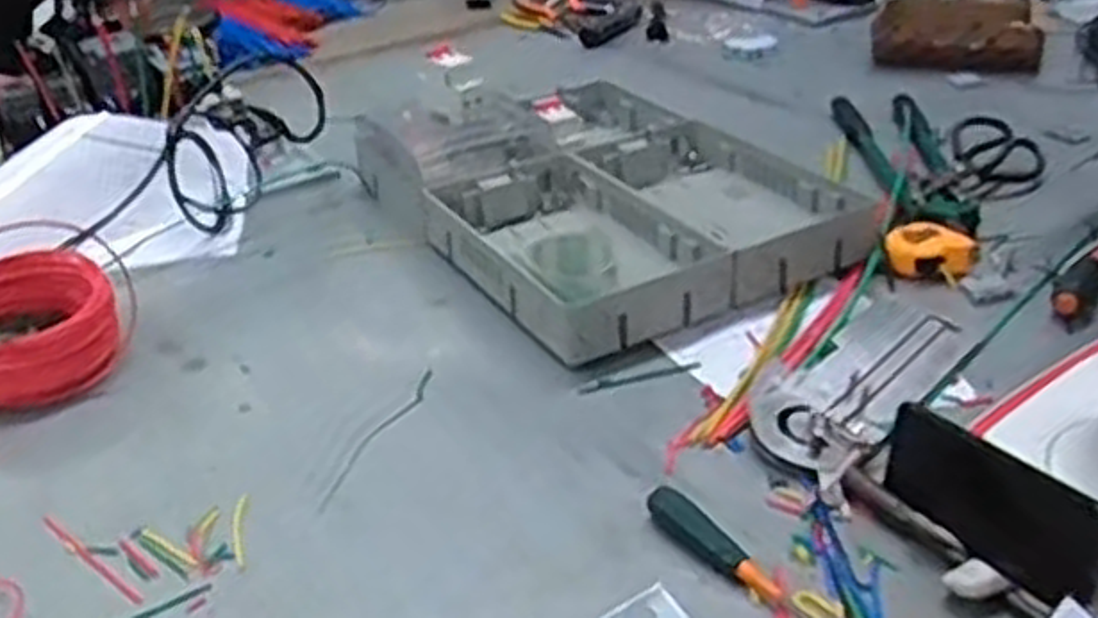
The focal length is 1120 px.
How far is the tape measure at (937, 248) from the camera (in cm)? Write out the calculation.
Endpoints: (883, 247), (978, 255)
True size ≈ 9.1 cm
Size in the image = √((978 - 883)² + (255 - 247)²) = 95 px
Distance = focal length × true size / size in the image = 1120 × 9.1 / 95 = 107.3 cm
